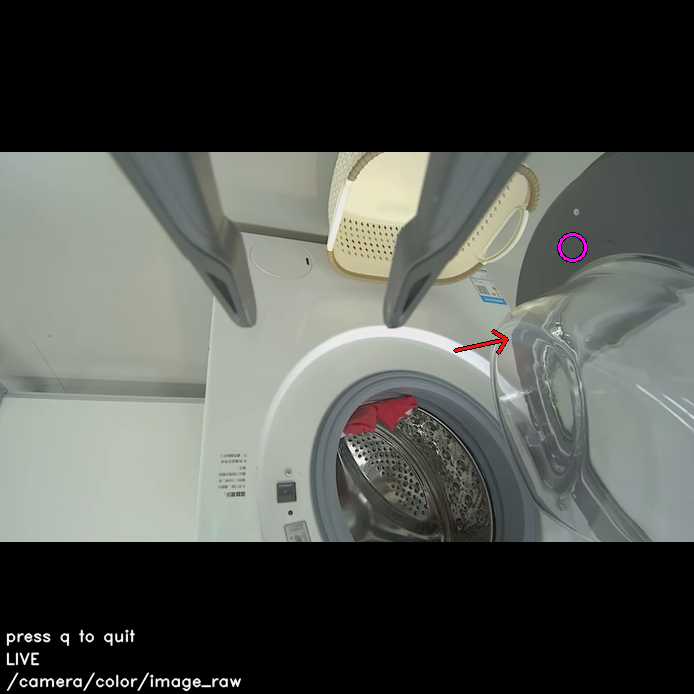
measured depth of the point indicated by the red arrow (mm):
311
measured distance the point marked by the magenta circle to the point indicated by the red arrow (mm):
109
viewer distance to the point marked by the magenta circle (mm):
305
